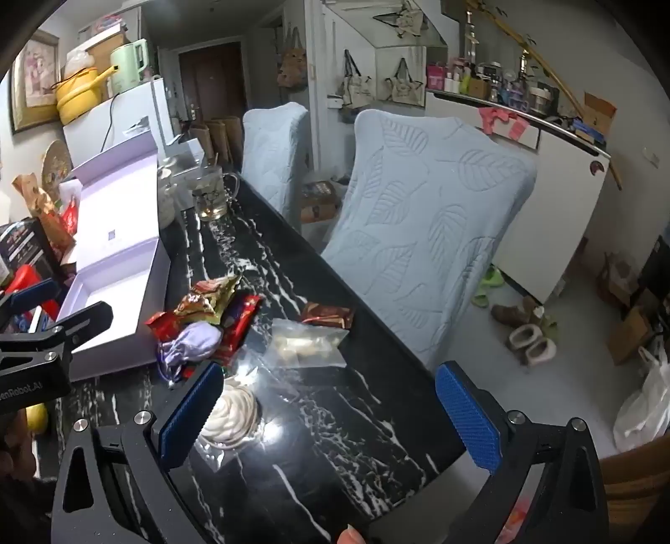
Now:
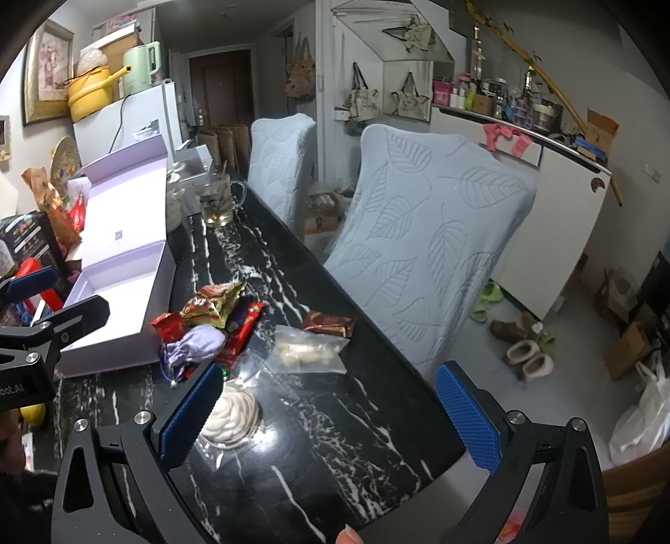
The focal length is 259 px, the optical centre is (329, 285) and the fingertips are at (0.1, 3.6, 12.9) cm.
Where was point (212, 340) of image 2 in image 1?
[208, 337]
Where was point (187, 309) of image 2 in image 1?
[182, 306]
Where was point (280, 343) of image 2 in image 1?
[277, 337]
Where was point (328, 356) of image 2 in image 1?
[327, 349]
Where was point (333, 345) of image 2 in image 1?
[331, 337]
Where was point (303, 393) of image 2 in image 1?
[303, 389]
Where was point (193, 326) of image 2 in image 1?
[189, 323]
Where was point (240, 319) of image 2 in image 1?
[237, 314]
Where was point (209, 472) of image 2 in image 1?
[211, 473]
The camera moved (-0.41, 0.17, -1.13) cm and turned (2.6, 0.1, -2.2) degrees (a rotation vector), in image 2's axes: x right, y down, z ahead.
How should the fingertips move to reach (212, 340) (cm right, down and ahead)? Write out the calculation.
Match in image 1: (208, 337)
Lens distortion: small
With the camera's turn undone = (208, 337) rotated by (-2.6, -0.1, 2.2) degrees = (204, 345)
Parallax in x = 204 - 212 = -8 px, too small to triangulate
Depth ≈ 26.2 cm
Right of the camera ≈ -13.0 cm
Down from the camera ≈ 6.1 cm
Offset = (right, down, depth) - fingertips = (-13.0, 6.1, 26.2) - (0.1, 3.6, 12.9) = (-13.1, 2.5, 13.3) cm
If I closed now, would that point be between the fingertips? no
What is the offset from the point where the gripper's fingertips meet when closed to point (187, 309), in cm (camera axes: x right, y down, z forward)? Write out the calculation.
Match in image 1: (182, 306)
Lens distortion: too large to triangulate
Depth ≈ 29.1 cm
Right of the camera ≈ -18.0 cm
Down from the camera ≈ 3.0 cm
Offset = (right, down, depth) - fingertips = (-18.0, 3.0, 29.1) - (0.1, 3.6, 12.9) = (-18.1, -0.6, 16.2) cm
If I closed now, would that point be between the fingertips? no
